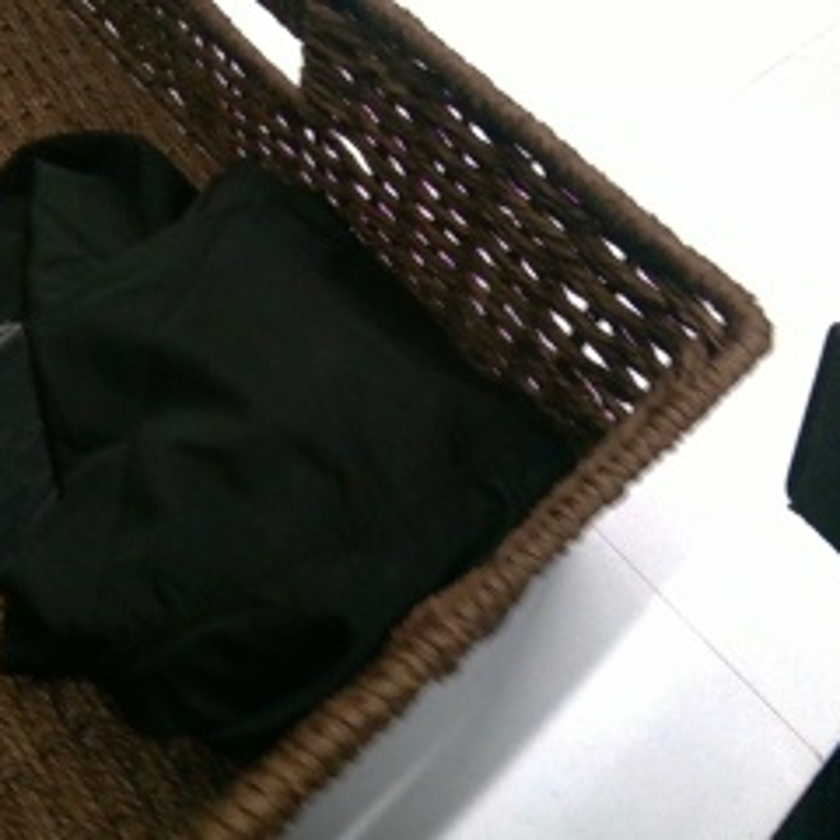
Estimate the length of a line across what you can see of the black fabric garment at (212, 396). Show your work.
Real span ≈ 13.3 cm
Edge pixels: (9, 607), (356, 247)
Span in the image = √((356 − 9)² + (607 − 247)²) = 500 px
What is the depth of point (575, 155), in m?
0.168
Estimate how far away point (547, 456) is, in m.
0.197
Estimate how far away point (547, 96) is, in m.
0.356
